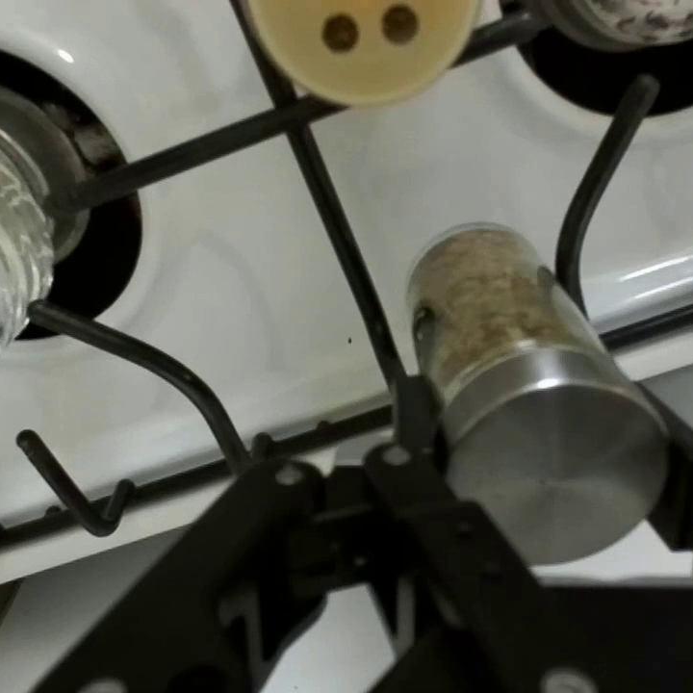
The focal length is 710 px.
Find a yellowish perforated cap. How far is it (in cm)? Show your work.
Pixel: (364, 51)
Opposite edges: (269, 52), (459, 52)
Span in the image = 459 - 269 = 190 px
Physical span ≈ 3.3 cm
Distance = focal length · physical span / span in the image = 710 · 3.3 / 190 = 12.3 cm
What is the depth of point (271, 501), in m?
0.11
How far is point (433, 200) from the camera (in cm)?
23.9
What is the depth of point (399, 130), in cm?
22.8
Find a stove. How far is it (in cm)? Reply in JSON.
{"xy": [445, 160], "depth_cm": 23.3}
